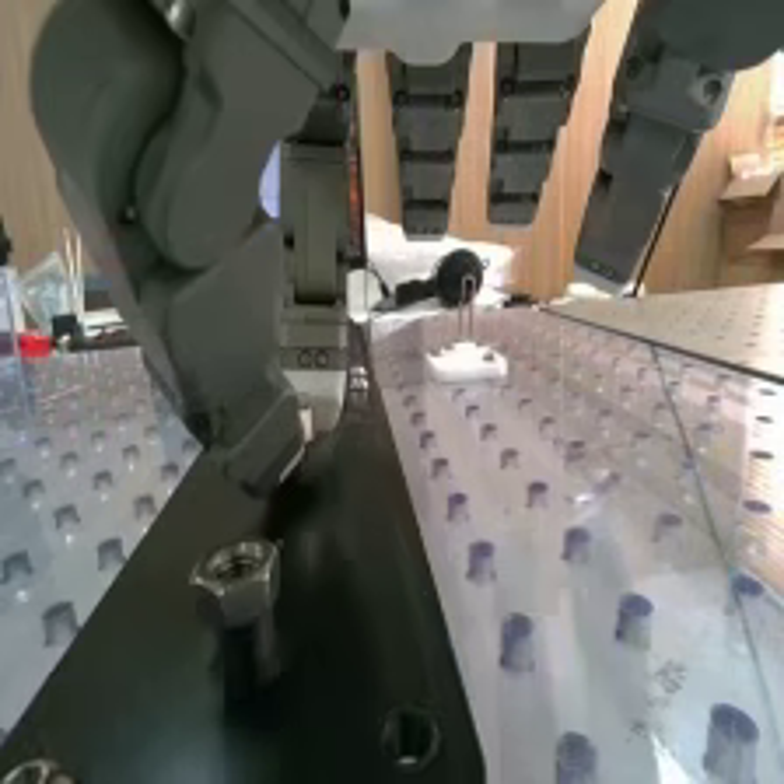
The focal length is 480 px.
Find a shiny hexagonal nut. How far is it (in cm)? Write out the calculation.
Pixel: (239, 582)
Edges: (224, 546), (258, 615)
Size in pixels = sqrt((258 - 224)^2 + (615 - 546)^2) = 77 px
Physical size: about 1.2 cm
Distance from the camera = focal length * physical size / size in pixels = 480 * 1.2 / 77 = 7.5 cm
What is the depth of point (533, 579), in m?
0.107
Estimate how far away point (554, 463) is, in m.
0.160
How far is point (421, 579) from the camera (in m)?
0.096
